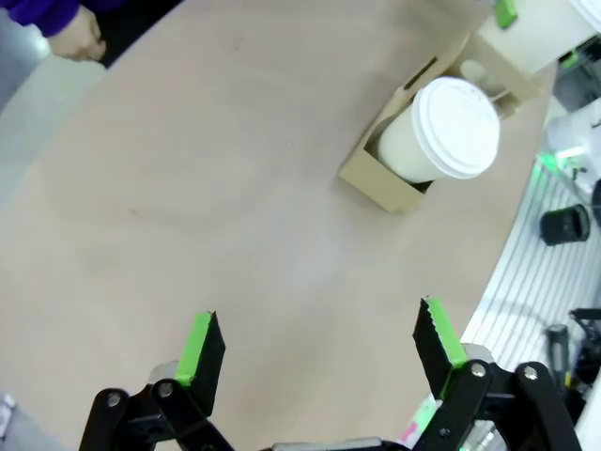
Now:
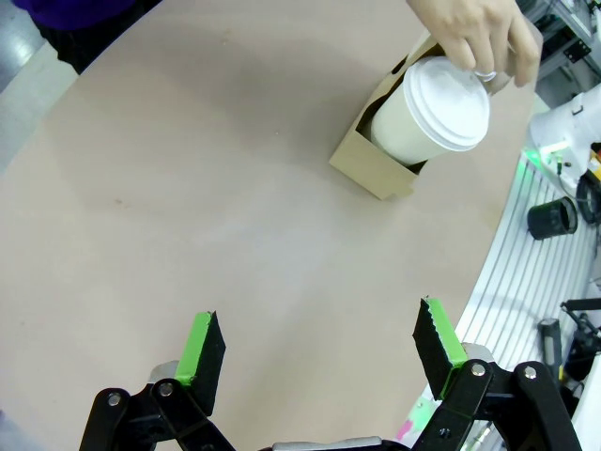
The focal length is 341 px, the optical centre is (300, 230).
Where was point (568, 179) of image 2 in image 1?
[583, 185]
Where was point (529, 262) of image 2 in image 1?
[539, 269]
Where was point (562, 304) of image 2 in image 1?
[571, 312]
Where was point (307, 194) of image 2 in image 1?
[318, 207]
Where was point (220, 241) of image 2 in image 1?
[233, 253]
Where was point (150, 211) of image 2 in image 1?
[167, 223]
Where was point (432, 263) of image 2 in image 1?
[439, 274]
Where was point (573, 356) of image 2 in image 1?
[581, 362]
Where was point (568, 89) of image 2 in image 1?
[588, 87]
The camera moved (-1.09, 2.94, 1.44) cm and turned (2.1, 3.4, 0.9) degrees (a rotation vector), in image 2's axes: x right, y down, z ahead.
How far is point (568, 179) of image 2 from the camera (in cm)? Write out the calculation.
Same point in image 1: (583, 185)
Lens distortion: too large to triangulate
Depth ≈ 68.2 cm
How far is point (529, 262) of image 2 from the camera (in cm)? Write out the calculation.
Same point in image 1: (539, 269)
Lens distortion: too large to triangulate
Depth ≈ 63.9 cm
